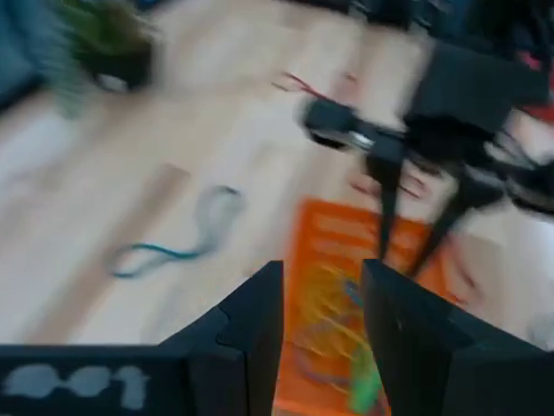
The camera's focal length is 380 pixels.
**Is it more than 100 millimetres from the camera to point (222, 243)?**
yes

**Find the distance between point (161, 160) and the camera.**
393 millimetres or so.

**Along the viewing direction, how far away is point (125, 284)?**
The camera is 299 millimetres from point (125, 284).

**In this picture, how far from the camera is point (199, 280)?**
306 millimetres, roughly.

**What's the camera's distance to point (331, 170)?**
Its depth is about 401 millimetres.

